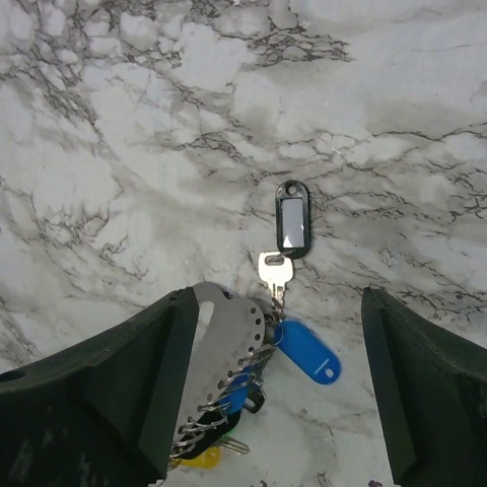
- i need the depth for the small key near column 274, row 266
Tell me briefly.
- Depth: 258 mm.
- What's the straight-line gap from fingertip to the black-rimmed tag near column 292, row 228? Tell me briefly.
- Close to 104 mm.
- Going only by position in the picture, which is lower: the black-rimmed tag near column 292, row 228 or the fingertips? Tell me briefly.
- The fingertips are lower in the picture.
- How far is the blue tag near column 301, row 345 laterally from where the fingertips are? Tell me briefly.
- About 12 mm right, I think.
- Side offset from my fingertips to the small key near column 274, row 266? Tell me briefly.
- Something like 5 mm left.
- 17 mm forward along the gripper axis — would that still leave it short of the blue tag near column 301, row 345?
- yes
